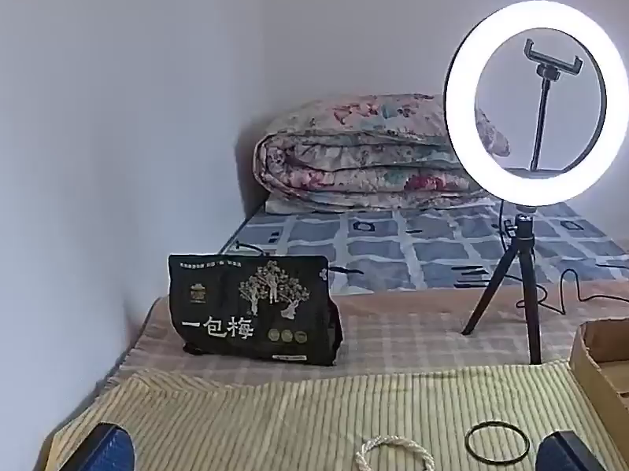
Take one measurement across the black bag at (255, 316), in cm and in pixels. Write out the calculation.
Actual size ~ 14.0 cm
Endpoints: (255, 357), (256, 256)
Size in the image = sqrt((256 - 255)**2 + (357 - 256)**2) = 101 px
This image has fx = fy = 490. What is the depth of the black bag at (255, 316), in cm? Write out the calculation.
Distance = focal length * actual size / size in the image = 490 * 14.0 / 101 = 67.9 cm
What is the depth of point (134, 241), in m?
0.74
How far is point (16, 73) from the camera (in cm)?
41.6
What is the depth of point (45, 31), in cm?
45.2
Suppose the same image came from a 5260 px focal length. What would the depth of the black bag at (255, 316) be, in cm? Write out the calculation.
Distance = focal length * actual size / size in the image = 5260 * 14.0 / 101 = 729.1 cm
